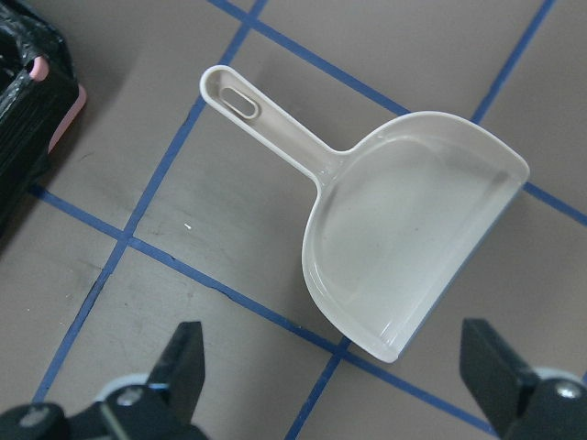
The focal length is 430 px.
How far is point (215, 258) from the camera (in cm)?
41.9
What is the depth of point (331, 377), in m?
0.429
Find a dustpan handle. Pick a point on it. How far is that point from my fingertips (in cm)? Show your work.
Where the fingertips would meet: pixel (331, 322), depth ≈ 15.9 cm
Dustpan handle: pixel (235, 93), depth ≈ 39.6 cm
Ahead = object depth − fingertip depth = 39.6 − 15.9 = 23.7 cm
Right of the fingertips ≈ -7.2 cm
Down from the fingertips ≈ -15.4 cm
Total distance = √(ahead² + right² + down²) = √(23.7² + (-7.2)² + (-15.4)²) = 29.2 cm
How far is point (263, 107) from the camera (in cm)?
36.1
